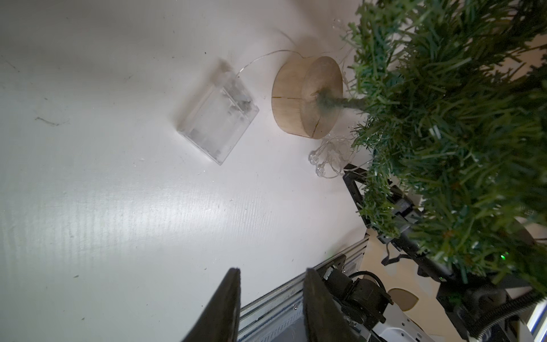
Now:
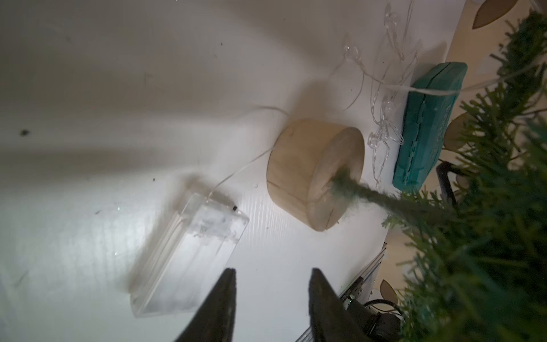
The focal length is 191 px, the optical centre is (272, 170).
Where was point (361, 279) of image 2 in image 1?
[344, 256]
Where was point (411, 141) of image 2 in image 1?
hidden
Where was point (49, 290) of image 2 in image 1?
[136, 94]
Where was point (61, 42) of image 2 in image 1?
out of view
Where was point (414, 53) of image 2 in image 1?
hidden
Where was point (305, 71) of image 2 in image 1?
[303, 25]
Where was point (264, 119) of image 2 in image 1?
[274, 46]
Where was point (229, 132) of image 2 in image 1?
[251, 43]
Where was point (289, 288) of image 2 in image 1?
[280, 216]
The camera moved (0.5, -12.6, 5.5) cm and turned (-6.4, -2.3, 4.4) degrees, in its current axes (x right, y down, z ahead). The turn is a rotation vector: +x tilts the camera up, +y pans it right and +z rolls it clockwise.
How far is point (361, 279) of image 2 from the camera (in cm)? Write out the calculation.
Same point in image 1: (344, 256)
Lens distortion: small, but non-square pixels can throw off triangulation
Depth ≈ 54.3 cm
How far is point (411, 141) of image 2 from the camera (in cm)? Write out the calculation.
Same point in image 1: hidden, so can't triangulate
Depth ≈ 40.8 cm
